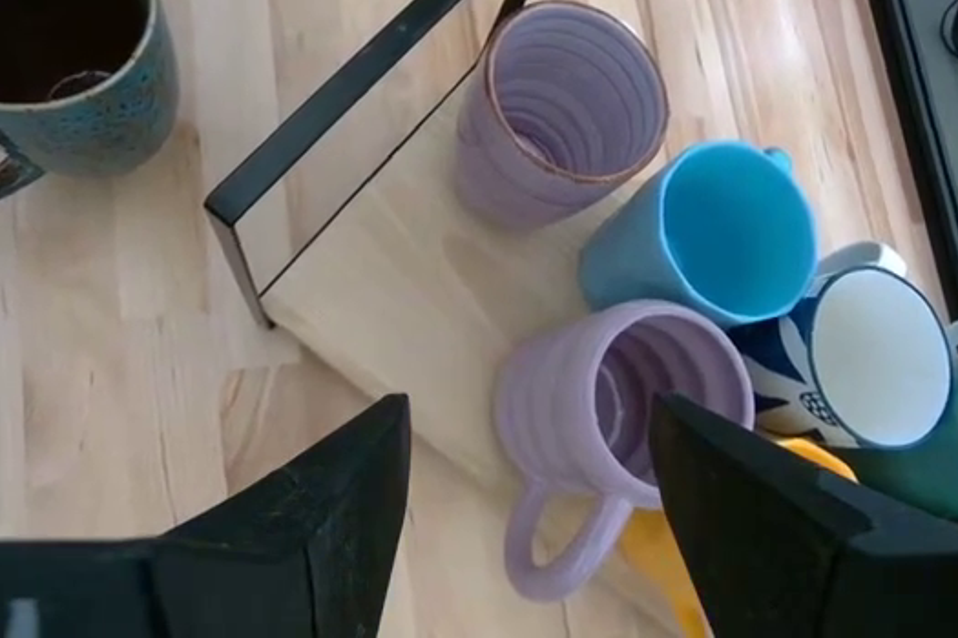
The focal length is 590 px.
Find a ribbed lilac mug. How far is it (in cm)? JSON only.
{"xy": [564, 110], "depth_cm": 31.1}
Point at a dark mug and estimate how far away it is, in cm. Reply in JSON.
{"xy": [37, 57], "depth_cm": 30.7}
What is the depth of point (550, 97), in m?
0.308
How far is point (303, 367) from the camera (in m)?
0.345
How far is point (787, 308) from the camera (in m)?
0.276
